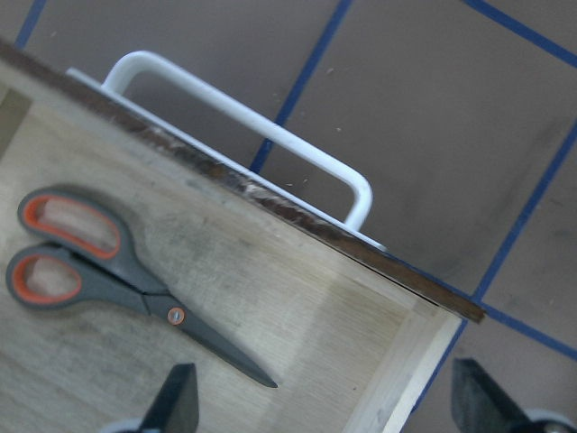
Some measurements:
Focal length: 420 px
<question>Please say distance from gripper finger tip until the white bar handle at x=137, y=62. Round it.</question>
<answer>around 19 cm</answer>
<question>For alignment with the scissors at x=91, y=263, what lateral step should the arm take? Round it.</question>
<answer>14 cm to the left</answer>
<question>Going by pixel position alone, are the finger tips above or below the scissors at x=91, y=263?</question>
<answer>below</answer>
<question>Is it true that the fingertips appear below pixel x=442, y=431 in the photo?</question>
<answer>no</answer>
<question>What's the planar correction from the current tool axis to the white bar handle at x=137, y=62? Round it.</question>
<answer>10 cm to the left and 14 cm up</answer>
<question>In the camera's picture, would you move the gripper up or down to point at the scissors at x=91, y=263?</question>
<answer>up</answer>
